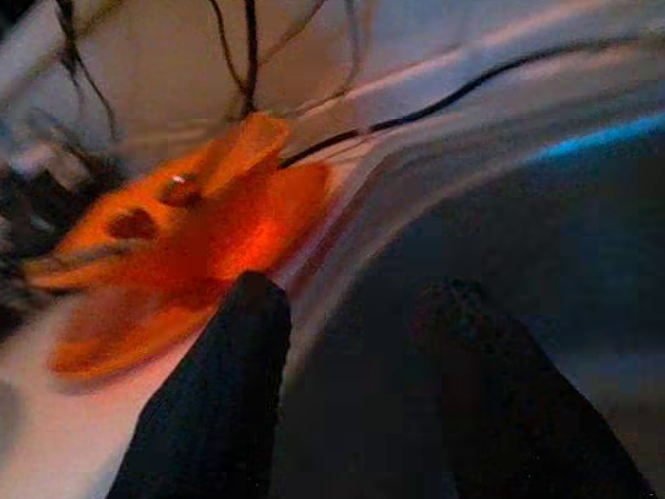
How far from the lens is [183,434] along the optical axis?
61 millimetres

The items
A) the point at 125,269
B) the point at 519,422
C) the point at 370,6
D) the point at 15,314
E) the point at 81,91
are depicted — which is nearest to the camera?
the point at 519,422

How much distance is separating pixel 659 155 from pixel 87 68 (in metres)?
0.529

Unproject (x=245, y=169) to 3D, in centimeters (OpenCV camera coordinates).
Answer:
(-4.9, -4.5, 27.8)

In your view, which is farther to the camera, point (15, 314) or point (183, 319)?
point (15, 314)

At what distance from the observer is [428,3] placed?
33.9 centimetres

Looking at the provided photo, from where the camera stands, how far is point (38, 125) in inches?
25.01

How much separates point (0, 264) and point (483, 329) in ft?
2.049

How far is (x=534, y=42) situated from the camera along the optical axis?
0.319 metres

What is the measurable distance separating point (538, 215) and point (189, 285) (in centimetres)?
20.5

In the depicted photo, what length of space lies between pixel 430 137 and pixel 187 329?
206mm

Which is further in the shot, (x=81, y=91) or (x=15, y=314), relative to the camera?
(x=81, y=91)

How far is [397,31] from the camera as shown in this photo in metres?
0.361

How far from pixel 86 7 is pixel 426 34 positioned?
32.6 cm

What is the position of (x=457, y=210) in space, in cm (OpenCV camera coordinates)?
(6.9, -2.2, 27.2)

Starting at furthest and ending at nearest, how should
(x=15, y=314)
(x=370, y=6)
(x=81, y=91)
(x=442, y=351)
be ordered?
(x=81, y=91)
(x=15, y=314)
(x=370, y=6)
(x=442, y=351)

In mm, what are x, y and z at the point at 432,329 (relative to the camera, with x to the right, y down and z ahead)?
(19, 15, 93)

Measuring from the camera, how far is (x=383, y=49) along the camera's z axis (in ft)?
1.228

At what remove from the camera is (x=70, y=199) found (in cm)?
58.2

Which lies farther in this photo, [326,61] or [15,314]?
[15,314]

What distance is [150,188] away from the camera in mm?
393

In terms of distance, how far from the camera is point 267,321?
3.42 inches
